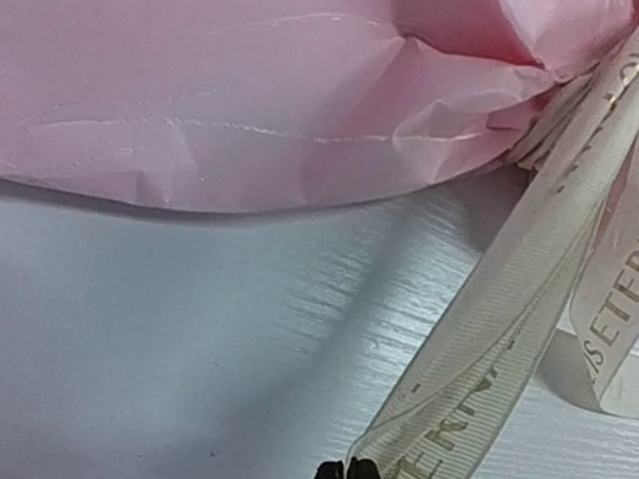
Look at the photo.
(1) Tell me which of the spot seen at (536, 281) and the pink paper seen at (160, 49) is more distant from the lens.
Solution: the pink paper
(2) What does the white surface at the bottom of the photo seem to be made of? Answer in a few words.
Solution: White-painted or wood-grain-textured board
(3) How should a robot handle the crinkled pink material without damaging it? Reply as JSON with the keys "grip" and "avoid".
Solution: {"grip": "gently, near the gathered part where it is tied", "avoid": "squeezing hard or pulling on the thin, creased sheet, which could tear"}
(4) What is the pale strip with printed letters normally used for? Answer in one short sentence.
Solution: It is normally used for tying and decorating gifts or bouquets.
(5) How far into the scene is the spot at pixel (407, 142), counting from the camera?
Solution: 13.2 cm
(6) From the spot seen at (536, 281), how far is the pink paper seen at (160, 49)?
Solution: 11.4 cm
